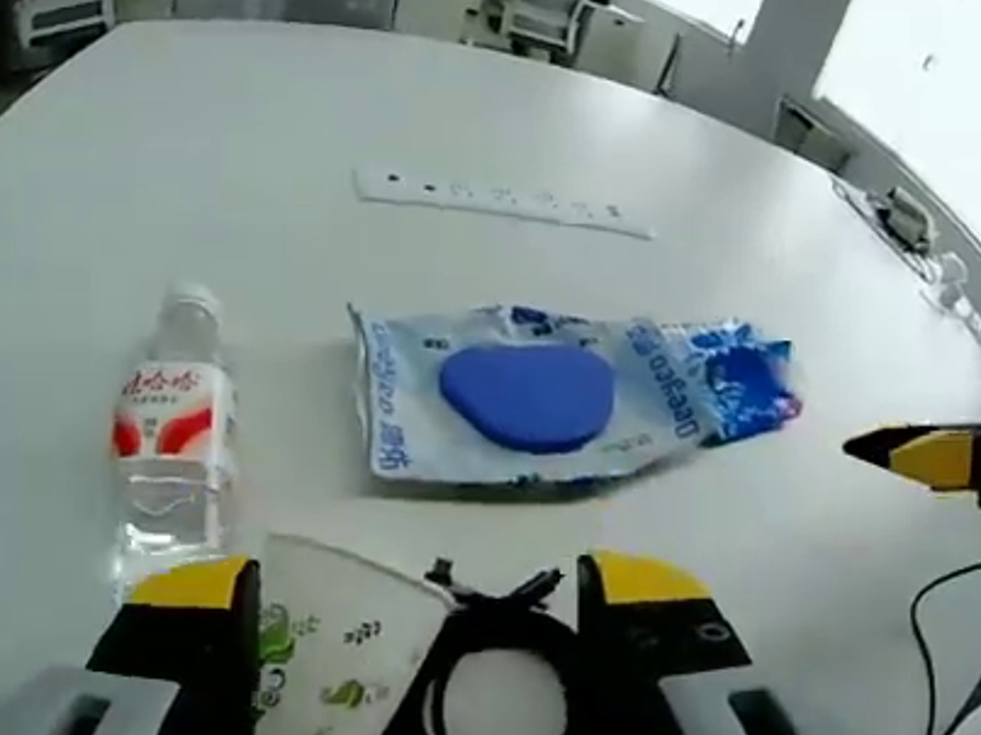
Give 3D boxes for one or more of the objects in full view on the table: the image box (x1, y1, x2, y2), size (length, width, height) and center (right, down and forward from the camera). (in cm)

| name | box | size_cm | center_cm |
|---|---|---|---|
| blue wet wipes pack | [351, 307, 798, 484] | [34.1, 12.3, 3.6] | [9.1, 0.8, 32.3] |

